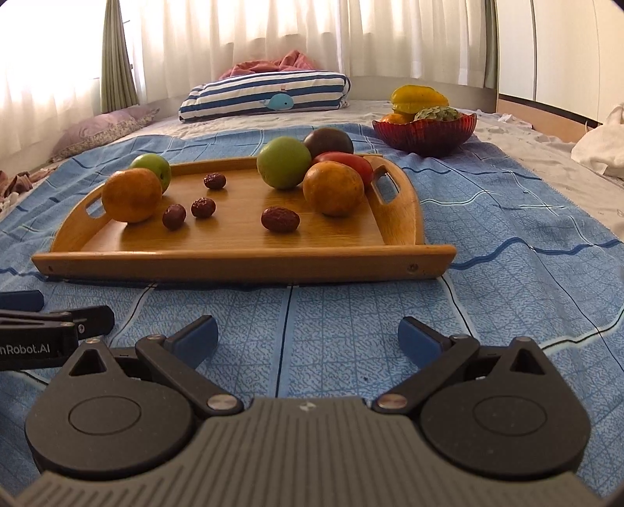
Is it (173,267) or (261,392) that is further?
(173,267)

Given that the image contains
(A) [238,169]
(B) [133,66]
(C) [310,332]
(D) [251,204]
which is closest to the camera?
(C) [310,332]

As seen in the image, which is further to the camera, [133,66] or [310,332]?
[133,66]

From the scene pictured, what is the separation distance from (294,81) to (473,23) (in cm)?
123.7

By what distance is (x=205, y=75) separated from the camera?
139.5cm

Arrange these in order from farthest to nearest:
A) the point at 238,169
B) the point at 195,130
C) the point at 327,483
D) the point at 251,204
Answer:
the point at 195,130 > the point at 238,169 > the point at 251,204 > the point at 327,483

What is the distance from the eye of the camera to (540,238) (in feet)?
0.717

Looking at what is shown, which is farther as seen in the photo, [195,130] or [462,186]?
[195,130]

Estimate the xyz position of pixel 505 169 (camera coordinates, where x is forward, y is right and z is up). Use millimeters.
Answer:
(382, 320, 128)

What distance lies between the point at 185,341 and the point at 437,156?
0.520 m

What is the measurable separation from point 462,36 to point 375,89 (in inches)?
26.44

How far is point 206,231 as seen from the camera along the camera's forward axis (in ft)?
0.819

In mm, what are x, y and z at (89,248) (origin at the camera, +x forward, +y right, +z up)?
(234, -221, 0)

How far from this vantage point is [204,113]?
1056 millimetres

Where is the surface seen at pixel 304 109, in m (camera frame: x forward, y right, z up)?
(1.020, -0.017, 0.527)

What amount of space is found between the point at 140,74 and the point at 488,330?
6.645 feet

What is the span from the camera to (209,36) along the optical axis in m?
1.272

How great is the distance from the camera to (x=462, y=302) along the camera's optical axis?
0.551 ft

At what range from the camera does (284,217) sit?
23.1 cm

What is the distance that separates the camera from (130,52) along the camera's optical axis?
1.252 meters

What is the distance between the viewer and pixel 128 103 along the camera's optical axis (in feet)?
4.488

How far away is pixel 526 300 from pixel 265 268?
0.174 metres

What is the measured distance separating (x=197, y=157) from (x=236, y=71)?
959mm
